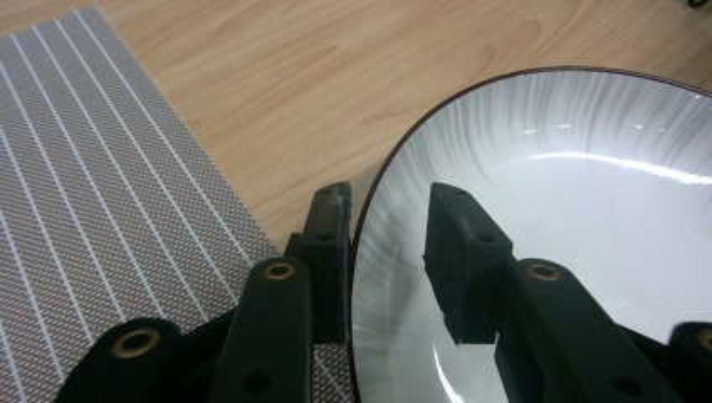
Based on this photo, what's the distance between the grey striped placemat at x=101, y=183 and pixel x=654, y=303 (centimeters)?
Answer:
23.4 cm
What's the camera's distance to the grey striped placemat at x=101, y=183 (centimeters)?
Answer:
17.2 cm
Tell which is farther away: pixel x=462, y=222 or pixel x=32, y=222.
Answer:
pixel x=32, y=222
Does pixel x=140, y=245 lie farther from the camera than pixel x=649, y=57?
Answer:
no
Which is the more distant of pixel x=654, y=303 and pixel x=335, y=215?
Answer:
pixel x=654, y=303
